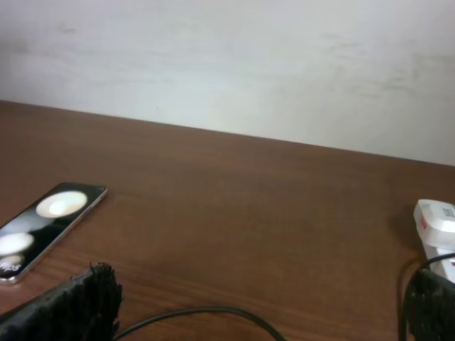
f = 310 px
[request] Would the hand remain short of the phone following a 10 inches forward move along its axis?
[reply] no
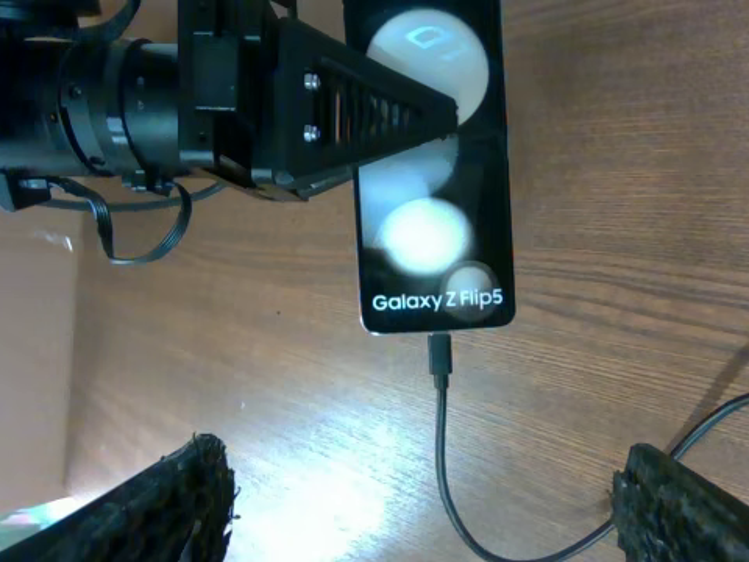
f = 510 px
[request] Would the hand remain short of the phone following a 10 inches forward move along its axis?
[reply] no
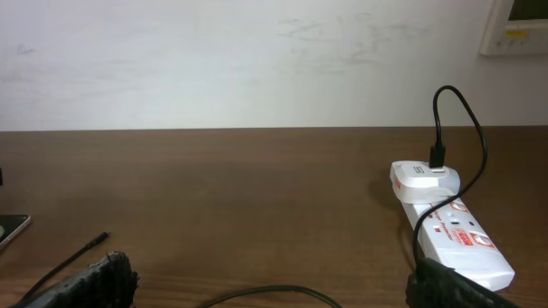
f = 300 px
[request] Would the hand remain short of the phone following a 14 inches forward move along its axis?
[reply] no
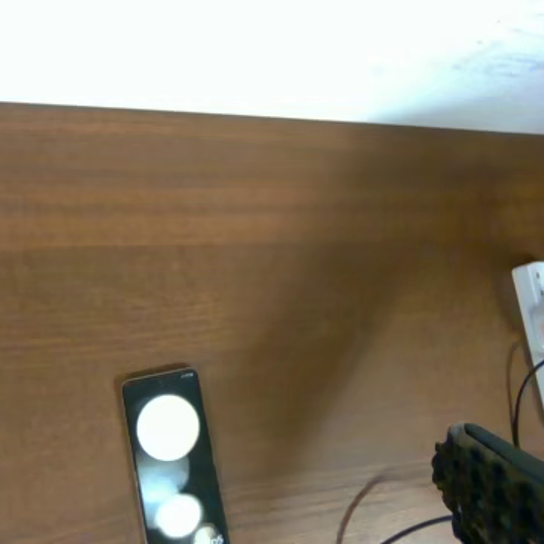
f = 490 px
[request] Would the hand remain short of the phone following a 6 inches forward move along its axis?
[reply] yes
